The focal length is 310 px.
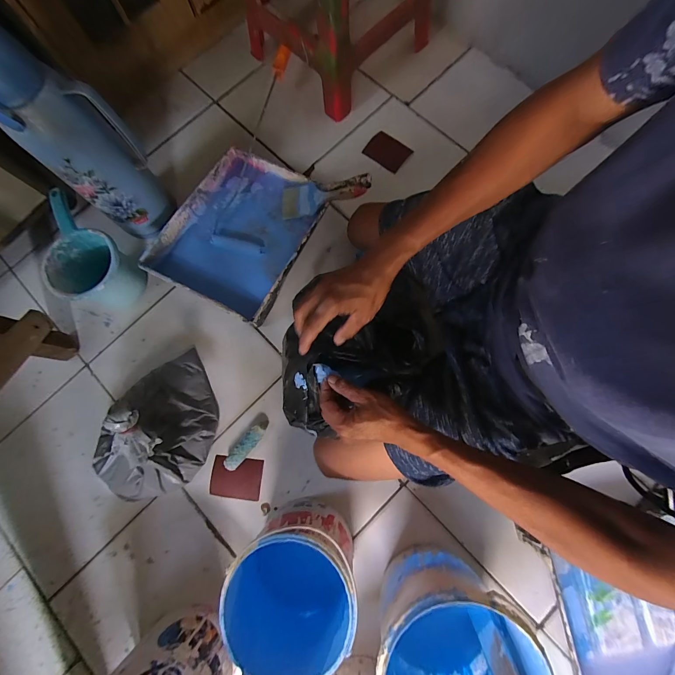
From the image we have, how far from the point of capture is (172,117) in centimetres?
75.2

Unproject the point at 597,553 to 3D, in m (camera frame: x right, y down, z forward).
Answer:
(0.215, 0.178, 0.259)

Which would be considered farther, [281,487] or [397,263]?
[281,487]

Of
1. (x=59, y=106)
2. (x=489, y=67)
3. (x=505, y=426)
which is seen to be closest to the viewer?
(x=505, y=426)

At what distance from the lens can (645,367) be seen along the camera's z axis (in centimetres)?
20.8

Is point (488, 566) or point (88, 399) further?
point (88, 399)

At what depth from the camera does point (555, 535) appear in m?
0.280

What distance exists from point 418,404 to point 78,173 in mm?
656

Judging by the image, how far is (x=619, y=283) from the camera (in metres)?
0.242

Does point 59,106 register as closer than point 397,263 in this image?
No

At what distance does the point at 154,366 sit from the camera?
0.659 metres

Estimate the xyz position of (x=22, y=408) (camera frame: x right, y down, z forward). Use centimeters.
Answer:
(-64.6, 14.5, 64.3)

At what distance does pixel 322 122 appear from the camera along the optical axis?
2.543 feet

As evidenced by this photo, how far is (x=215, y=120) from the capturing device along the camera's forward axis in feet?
2.455

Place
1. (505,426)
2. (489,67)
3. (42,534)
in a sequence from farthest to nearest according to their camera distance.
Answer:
1. (489,67)
2. (42,534)
3. (505,426)

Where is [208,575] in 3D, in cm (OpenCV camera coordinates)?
(-24.0, 44.4, 58.3)

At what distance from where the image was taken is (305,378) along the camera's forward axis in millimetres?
448

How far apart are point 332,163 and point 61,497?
900mm

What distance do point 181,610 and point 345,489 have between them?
35.7 centimetres

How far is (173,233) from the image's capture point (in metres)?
0.657

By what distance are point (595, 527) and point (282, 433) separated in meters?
0.485

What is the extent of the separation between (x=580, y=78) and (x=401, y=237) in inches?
7.67

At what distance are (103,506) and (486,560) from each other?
732mm
